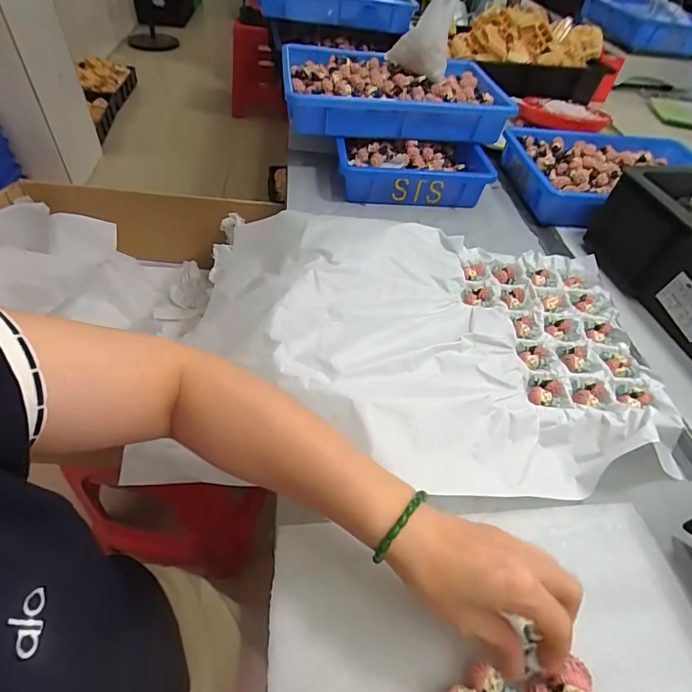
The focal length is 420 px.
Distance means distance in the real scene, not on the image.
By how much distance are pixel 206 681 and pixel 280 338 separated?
0.327 metres

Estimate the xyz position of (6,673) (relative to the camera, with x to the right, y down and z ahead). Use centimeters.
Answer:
(-14.5, 14.0, 18.1)

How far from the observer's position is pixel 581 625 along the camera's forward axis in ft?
1.021

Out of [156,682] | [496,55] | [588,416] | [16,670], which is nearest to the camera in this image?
[16,670]

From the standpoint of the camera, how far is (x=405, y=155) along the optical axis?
2.231 ft

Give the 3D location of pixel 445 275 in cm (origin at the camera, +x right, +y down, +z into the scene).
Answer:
(12.4, -8.8, 52.9)

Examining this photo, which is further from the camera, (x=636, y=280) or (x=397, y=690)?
(x=636, y=280)

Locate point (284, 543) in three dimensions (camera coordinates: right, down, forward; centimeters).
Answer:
(-4.7, 15.1, 32.4)

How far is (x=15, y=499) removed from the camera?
20.7cm

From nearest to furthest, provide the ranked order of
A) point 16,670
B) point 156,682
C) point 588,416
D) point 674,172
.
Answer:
1. point 16,670
2. point 156,682
3. point 588,416
4. point 674,172

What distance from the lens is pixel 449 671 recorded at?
0.923ft

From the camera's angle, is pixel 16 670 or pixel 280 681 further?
pixel 280 681

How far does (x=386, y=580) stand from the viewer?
1.058ft

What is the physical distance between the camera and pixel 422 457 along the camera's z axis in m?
0.359

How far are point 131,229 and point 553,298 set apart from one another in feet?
2.350

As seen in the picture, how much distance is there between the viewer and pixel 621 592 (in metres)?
0.331

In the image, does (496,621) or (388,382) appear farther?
(388,382)

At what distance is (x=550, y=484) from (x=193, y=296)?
2.275ft

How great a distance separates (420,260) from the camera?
0.529 meters

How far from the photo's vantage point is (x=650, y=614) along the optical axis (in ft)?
1.058

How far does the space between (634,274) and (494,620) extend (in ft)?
1.701

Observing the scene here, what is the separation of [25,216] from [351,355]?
25.70 inches

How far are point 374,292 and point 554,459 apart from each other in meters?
0.251
